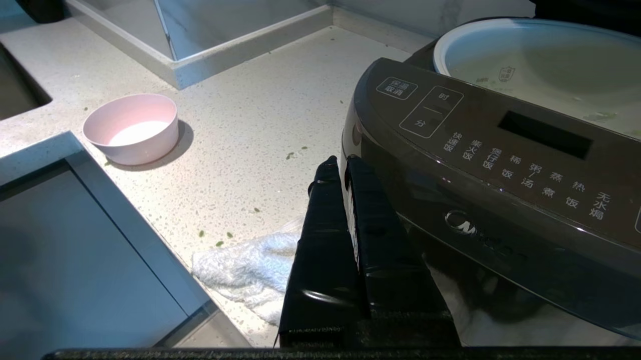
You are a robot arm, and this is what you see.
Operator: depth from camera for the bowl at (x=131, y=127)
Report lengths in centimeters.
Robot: Estimated at 47.9 cm.
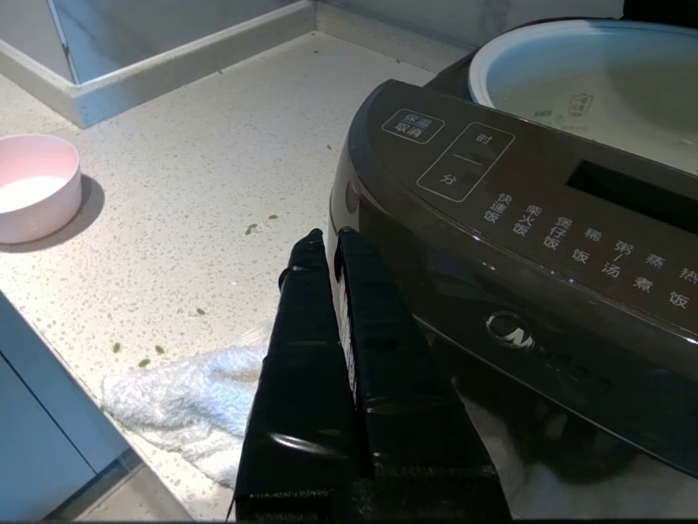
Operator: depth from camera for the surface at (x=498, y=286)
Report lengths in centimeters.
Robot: Estimated at 16.0 cm.
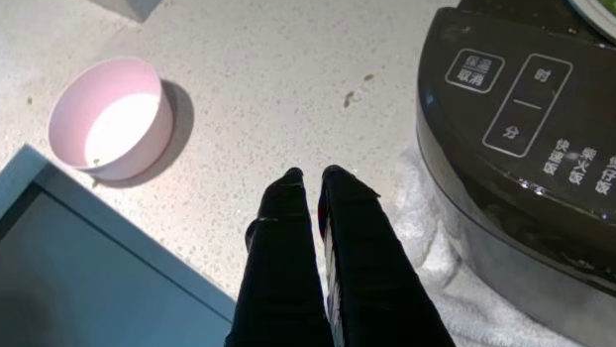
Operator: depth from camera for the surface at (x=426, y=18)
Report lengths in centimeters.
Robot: Estimated at 56.8 cm.
